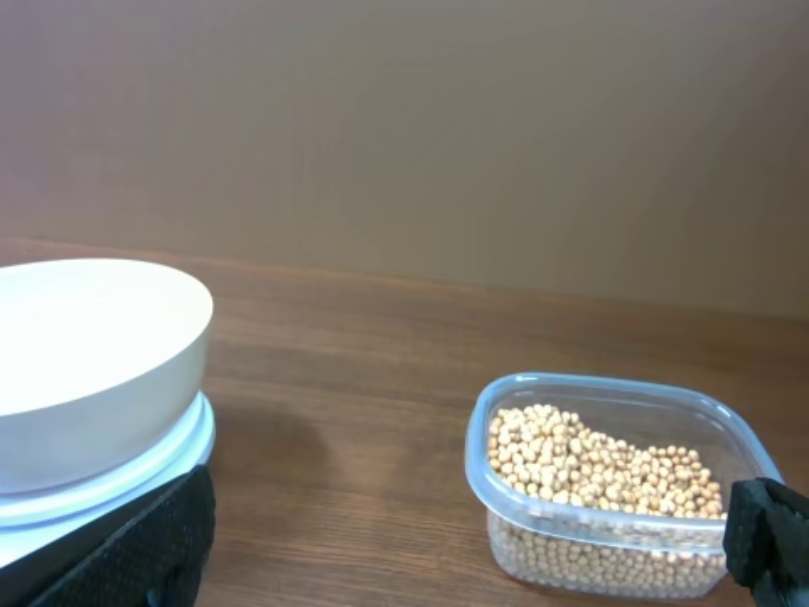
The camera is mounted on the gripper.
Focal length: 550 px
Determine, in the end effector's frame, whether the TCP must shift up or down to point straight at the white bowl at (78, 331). down
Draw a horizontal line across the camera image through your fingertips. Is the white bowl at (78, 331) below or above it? above
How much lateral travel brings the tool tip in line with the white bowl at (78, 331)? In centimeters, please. left 26.4
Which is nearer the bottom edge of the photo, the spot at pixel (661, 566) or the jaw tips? the spot at pixel (661, 566)
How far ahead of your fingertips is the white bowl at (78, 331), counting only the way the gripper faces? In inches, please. 9.5
